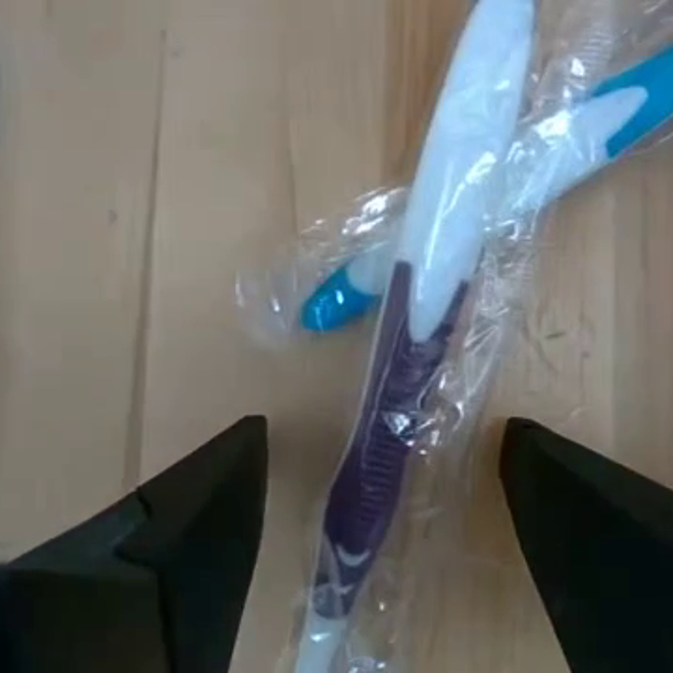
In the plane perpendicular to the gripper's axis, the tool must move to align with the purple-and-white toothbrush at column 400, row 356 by 0.001 m to the right and 0.018 m up.
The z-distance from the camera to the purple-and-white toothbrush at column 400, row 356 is 0.101 m.
